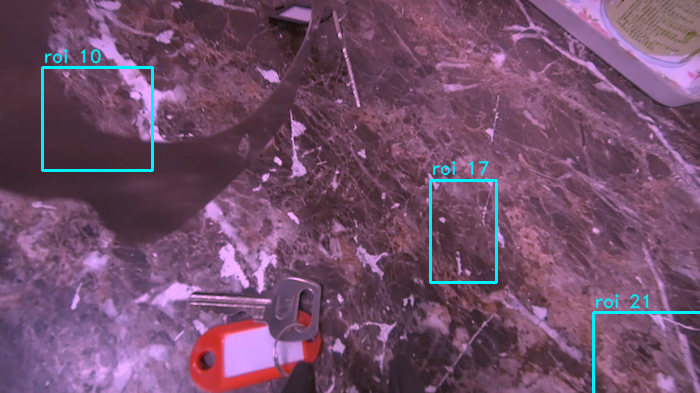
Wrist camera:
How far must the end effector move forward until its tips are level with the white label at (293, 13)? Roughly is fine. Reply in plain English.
That'd be 16 cm.
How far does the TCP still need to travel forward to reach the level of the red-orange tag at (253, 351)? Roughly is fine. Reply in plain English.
Looks like 2 cm.
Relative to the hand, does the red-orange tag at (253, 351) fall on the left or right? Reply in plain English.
Left, as far as I can tell.
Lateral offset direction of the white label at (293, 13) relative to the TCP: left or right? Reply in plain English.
It's left for the white label at (293, 13).
